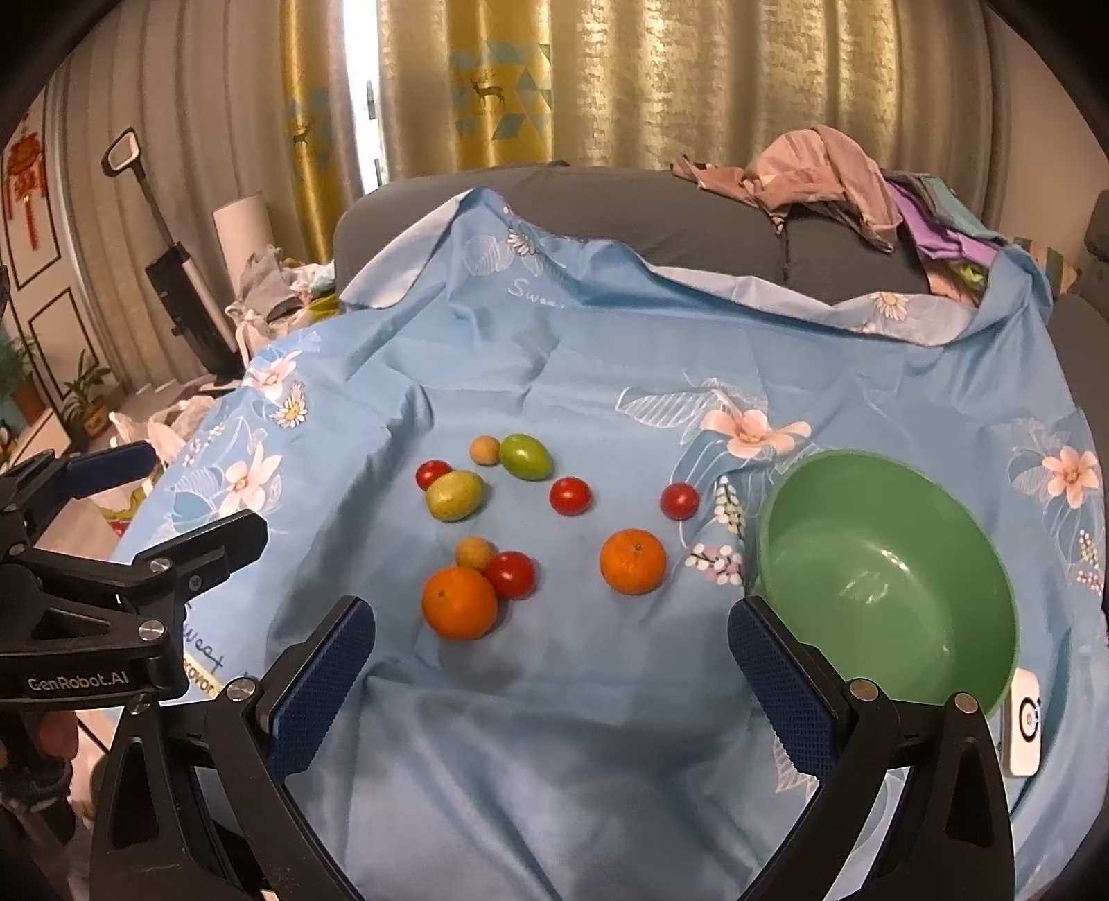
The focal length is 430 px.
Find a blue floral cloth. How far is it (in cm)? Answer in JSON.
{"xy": [624, 763], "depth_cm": 18.2}
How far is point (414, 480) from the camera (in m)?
0.346
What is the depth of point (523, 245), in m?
0.569
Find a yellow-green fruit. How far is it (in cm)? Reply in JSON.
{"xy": [455, 494], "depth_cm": 30.1}
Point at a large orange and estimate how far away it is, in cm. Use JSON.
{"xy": [459, 601], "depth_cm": 22.8}
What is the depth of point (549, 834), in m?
0.158
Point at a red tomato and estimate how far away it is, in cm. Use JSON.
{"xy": [511, 574], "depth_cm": 25.8}
